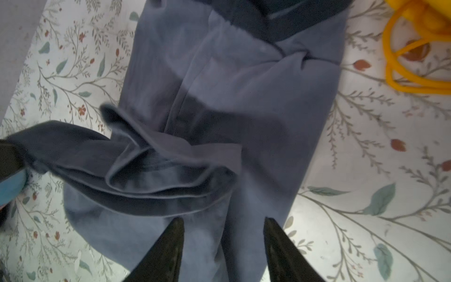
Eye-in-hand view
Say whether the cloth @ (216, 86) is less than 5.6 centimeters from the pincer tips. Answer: No.
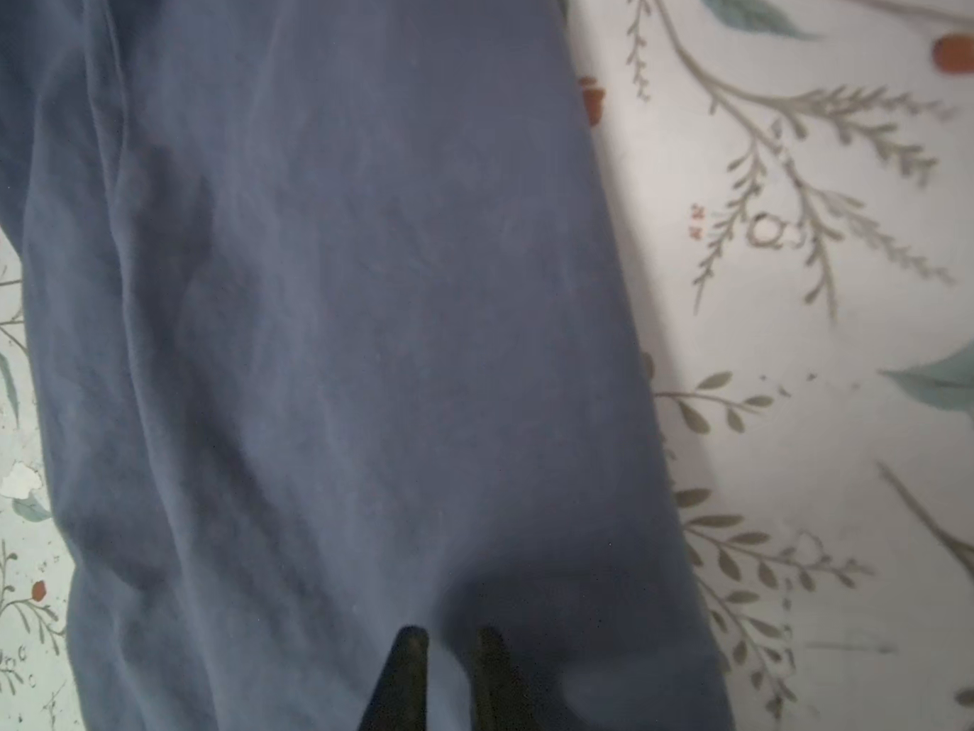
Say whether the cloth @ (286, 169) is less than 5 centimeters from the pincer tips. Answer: No.
